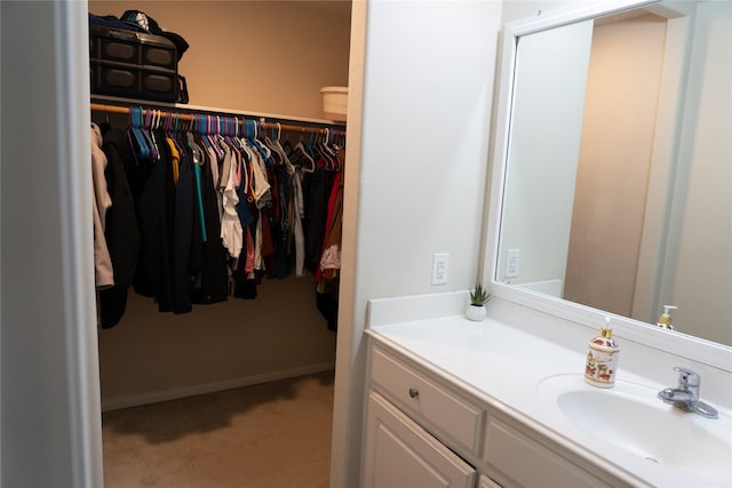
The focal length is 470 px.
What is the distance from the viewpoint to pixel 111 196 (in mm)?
2104

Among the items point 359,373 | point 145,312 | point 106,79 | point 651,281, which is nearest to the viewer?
point 651,281

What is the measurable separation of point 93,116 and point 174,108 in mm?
386

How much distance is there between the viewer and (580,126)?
1702 mm

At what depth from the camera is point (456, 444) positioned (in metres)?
1.34

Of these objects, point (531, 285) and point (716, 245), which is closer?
point (716, 245)

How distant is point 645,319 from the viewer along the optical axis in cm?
146

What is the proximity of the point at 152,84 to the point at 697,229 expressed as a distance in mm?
2331

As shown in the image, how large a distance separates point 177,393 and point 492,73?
8.46 feet

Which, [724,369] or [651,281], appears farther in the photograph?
[651,281]

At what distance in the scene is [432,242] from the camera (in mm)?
1826

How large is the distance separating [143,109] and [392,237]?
149 cm

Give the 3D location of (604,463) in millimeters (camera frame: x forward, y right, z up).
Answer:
(964, 488, -449)

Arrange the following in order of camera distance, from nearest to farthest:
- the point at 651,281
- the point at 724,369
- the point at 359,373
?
the point at 724,369 < the point at 651,281 < the point at 359,373

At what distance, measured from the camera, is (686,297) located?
139cm

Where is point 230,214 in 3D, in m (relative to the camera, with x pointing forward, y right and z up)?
(2.39, -0.69, 0.15)

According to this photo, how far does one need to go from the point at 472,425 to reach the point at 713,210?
35.9 inches

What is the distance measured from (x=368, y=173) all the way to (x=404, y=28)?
0.51 meters

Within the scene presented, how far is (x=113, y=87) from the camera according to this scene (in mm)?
2230

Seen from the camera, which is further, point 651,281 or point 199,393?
point 199,393

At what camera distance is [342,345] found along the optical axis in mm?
1780

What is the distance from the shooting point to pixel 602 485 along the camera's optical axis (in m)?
0.97

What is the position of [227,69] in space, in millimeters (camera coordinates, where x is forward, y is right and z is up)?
(2889, -852, 1072)
